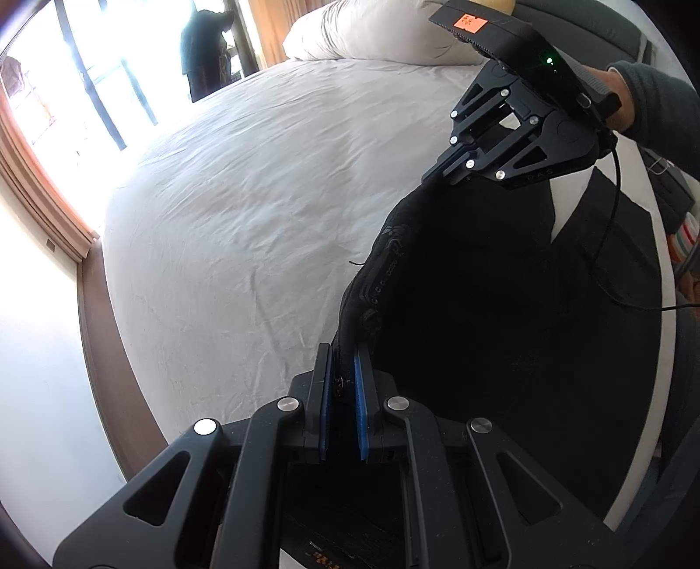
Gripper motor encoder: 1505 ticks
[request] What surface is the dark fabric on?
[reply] A bed with a white sheet
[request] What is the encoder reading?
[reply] 1505 ticks
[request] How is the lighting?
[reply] Bright daylight from the window overexposes the upper left, while the dark fabric shows little detail.
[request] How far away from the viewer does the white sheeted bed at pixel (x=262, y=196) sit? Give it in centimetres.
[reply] About 32.5 centimeters
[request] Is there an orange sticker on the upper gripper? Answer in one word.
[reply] Yes
